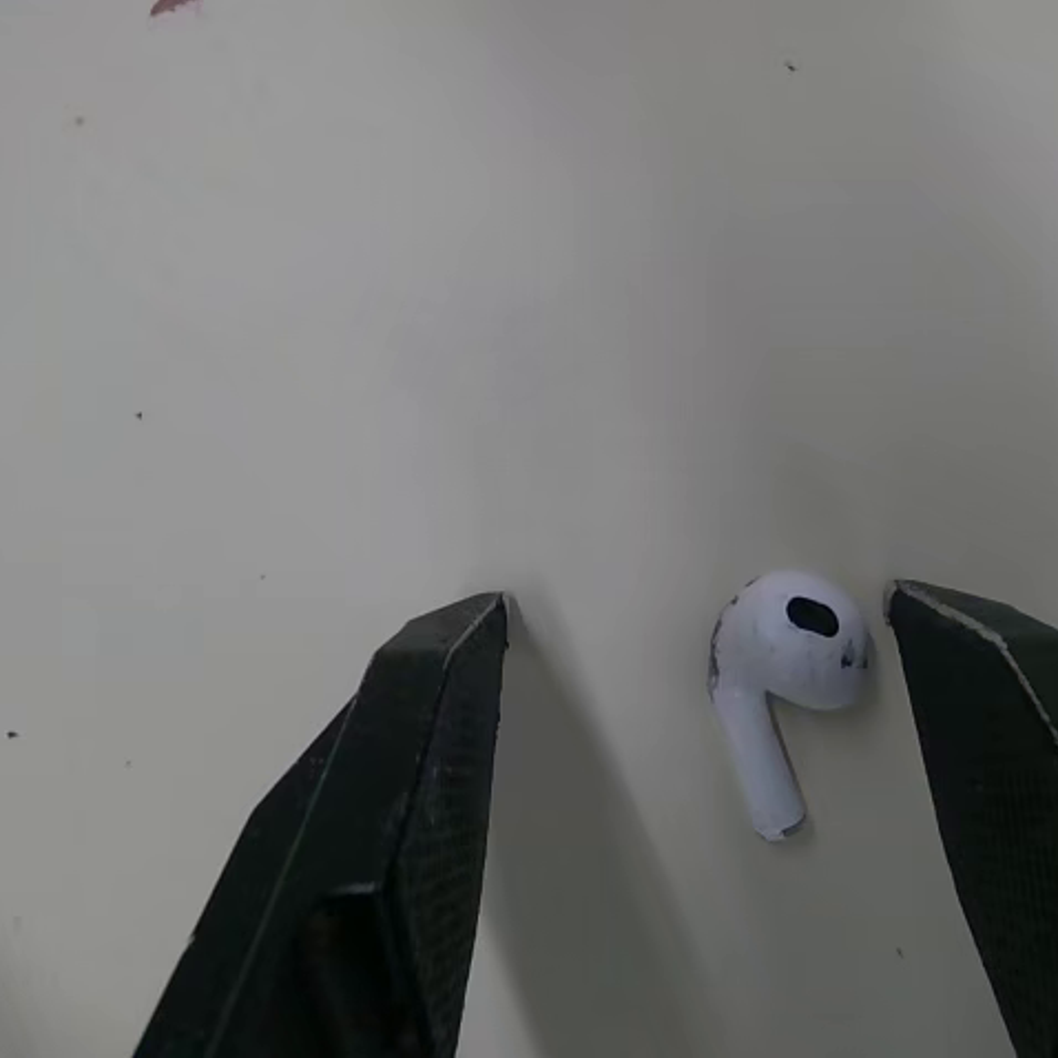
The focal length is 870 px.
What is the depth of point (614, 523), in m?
0.103
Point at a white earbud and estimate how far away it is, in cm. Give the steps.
Pixel: (784, 667)
Opposite edges: (737, 770), (825, 579)
Span in the image = sqrt((825 - 737)^2 + (770 - 579)^2) = 210 px
True span: about 2.4 cm
Depth = focal length * true span / span in the image = 870 * 2.4 / 210 = 9.9 cm
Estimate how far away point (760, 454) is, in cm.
10.3
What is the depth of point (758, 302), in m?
0.103
